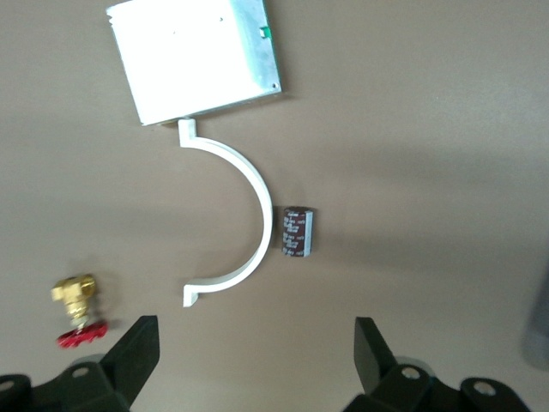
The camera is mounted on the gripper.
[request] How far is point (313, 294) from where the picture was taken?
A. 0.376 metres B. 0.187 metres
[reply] A
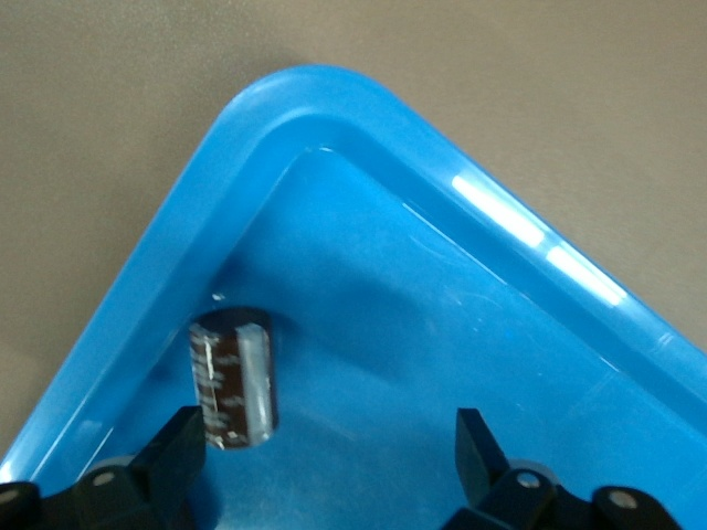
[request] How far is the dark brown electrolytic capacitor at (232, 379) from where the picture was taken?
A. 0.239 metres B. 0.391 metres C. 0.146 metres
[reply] C
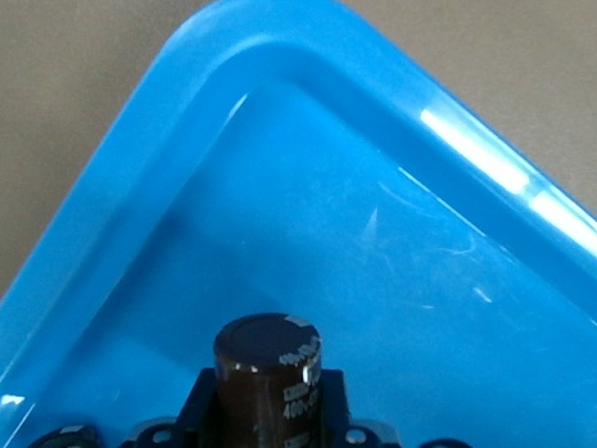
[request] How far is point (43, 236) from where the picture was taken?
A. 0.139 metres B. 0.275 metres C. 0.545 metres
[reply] A
